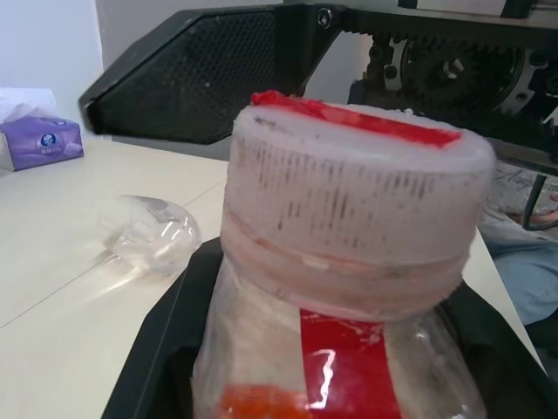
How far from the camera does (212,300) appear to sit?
6.4 centimetres

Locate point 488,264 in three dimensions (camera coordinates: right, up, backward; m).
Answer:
(0.246, -0.063, -0.402)

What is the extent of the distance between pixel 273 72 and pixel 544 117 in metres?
0.077

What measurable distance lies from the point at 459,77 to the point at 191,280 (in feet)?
0.318

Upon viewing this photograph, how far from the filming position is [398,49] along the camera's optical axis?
106mm

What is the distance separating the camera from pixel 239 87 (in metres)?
0.084

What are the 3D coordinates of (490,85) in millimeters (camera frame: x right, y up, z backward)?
(62, 37, -100)

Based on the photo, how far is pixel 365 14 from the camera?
10.5 cm

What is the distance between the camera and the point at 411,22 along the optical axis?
0.327ft

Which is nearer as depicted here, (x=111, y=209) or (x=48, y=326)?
(x=48, y=326)

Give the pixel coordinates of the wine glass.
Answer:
(147,242)

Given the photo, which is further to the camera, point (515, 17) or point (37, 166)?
point (37, 166)

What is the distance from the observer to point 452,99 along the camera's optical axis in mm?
107

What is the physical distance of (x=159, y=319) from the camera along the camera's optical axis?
2.46 inches

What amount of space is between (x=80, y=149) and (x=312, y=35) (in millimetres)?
610

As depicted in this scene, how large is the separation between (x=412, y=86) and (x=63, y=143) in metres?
0.610

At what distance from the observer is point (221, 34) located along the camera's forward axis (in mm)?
75
